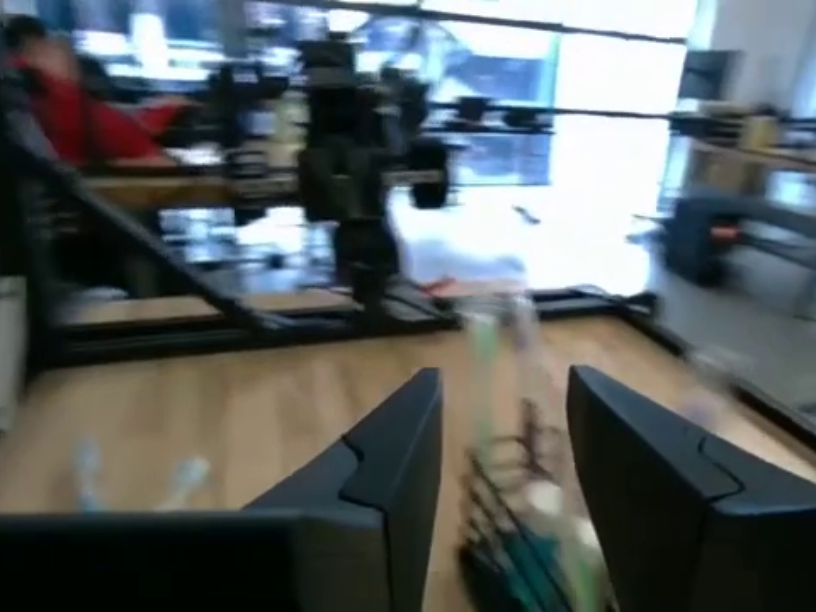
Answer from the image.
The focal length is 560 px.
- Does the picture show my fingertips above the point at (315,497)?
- yes
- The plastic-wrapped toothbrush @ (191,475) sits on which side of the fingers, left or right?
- left
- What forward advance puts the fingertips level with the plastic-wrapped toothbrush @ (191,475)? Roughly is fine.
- 27 centimetres
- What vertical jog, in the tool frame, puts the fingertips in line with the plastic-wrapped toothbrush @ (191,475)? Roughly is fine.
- down by 23 centimetres
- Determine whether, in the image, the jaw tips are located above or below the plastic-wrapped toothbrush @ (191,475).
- above
